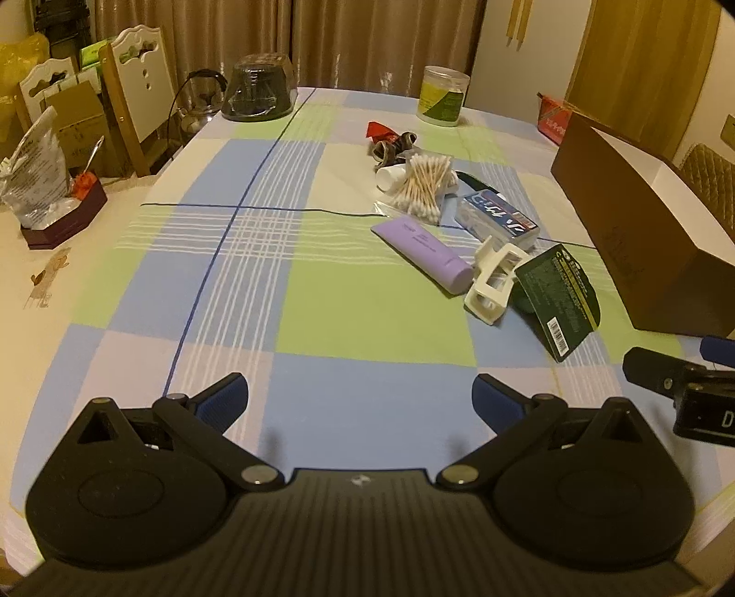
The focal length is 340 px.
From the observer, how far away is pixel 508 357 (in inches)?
9.66

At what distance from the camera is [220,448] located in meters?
0.07

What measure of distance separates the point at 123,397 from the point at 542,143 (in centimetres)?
76.9

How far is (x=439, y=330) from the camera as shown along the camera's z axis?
0.845 feet

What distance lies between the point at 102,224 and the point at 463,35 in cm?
151.5

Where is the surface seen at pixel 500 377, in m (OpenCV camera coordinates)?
(0.103, 0.062, 0.233)

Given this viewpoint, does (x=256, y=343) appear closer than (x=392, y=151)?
Yes

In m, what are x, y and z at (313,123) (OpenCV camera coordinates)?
(-0.077, -0.272, 0.497)

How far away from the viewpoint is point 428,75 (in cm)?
49.6

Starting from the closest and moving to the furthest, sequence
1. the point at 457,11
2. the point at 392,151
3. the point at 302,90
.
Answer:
the point at 392,151
the point at 302,90
the point at 457,11

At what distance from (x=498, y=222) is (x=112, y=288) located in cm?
37.3

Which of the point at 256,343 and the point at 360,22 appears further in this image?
the point at 360,22

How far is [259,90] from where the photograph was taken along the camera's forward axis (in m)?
0.46

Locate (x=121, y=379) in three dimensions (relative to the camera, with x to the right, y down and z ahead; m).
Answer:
(-0.173, 0.062, 0.198)

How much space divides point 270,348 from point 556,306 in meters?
0.23

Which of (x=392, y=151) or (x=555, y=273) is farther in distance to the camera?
(x=392, y=151)

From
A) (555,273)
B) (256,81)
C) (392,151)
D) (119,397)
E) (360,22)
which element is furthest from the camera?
(360,22)

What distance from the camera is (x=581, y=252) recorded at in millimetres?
353

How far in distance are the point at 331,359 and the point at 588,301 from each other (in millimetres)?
250

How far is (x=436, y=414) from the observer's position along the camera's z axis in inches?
8.29

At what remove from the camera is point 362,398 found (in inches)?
8.46

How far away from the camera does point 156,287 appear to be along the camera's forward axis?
0.26m

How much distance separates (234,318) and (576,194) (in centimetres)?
47.4
